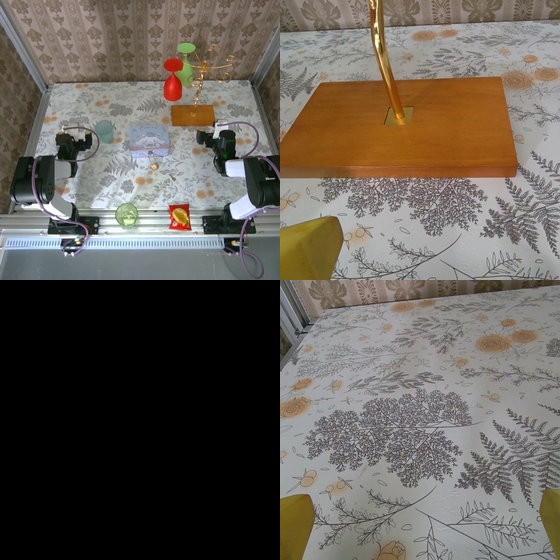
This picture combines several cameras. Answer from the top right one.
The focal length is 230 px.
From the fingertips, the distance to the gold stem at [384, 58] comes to 0.140 m.
